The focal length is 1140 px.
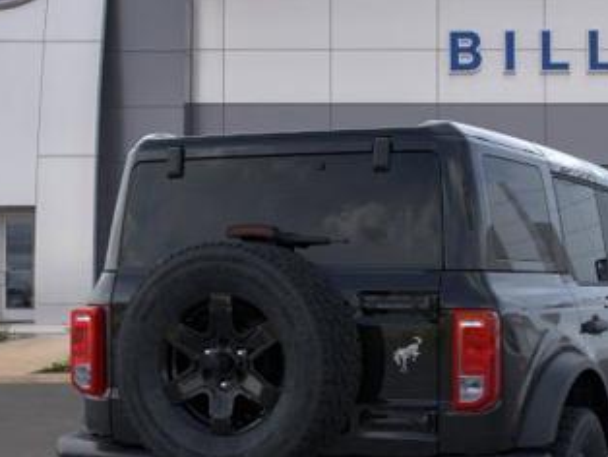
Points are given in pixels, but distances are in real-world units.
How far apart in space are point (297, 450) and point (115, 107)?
24.1 meters

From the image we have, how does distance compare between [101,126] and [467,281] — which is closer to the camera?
[467,281]

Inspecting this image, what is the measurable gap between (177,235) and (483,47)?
2286 cm

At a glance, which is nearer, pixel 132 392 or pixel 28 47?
pixel 132 392

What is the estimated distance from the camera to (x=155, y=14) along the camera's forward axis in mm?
27177

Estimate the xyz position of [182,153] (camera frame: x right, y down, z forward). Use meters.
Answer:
(-0.48, -0.30, 4.64)

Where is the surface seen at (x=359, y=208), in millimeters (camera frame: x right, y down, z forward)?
(206, -75, 4259)

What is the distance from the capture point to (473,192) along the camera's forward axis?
414 cm

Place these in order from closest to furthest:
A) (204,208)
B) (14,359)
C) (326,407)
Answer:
(326,407) → (204,208) → (14,359)

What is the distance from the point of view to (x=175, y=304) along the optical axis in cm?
399

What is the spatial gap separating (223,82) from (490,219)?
2332 centimetres

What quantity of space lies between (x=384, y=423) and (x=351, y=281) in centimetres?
52

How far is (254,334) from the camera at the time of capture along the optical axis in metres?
3.90

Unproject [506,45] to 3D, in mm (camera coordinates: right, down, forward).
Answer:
(4701, -4253, 26444)

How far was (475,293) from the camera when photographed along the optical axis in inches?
155

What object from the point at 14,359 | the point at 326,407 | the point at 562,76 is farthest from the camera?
the point at 562,76

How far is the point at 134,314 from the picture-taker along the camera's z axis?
4069mm

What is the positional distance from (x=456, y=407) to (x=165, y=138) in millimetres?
1683

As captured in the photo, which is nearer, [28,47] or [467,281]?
[467,281]

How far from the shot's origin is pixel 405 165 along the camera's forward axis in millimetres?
4239

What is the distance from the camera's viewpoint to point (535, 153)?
4.83 meters

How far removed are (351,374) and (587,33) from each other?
23898 mm

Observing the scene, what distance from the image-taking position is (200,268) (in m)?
3.95
